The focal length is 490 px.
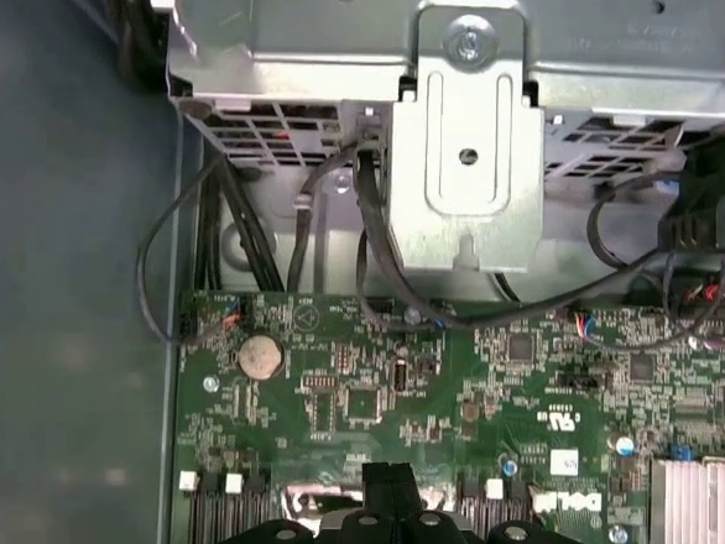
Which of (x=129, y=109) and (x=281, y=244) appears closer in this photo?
(x=129, y=109)

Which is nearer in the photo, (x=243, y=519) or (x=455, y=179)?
(x=455, y=179)

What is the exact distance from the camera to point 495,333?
0.233 metres

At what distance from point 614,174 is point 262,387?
19.5 centimetres

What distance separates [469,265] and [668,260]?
0.429ft

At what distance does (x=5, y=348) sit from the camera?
120 mm

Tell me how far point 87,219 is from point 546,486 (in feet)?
0.733

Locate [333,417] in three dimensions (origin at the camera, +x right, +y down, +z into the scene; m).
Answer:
(-0.014, 0.069, 0.231)

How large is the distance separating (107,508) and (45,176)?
12.0 cm

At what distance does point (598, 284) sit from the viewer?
220 millimetres

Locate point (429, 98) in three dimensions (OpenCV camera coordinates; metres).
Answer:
(0.021, -0.055, 0.155)

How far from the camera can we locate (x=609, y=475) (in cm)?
22.9

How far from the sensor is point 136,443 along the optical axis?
197mm

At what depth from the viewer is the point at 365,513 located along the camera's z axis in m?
0.107

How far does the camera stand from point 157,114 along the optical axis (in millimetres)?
207

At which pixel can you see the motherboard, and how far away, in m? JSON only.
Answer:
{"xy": [363, 396], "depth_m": 0.231}

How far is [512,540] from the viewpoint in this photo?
0.096 m
